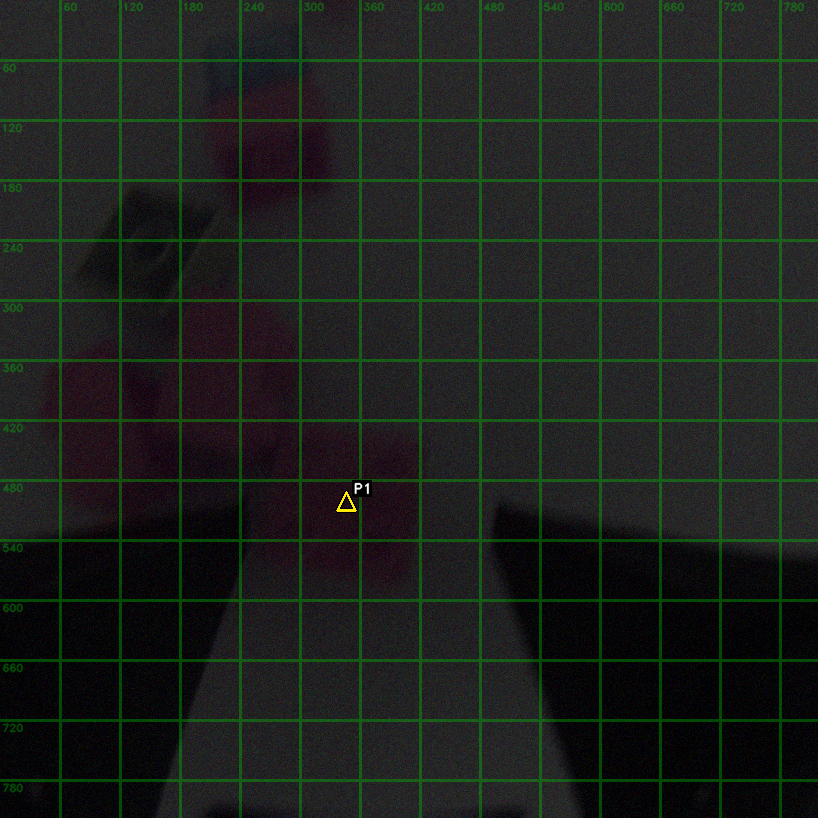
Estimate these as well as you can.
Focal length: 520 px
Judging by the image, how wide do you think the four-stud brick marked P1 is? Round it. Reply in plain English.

About 3 centimetres across.

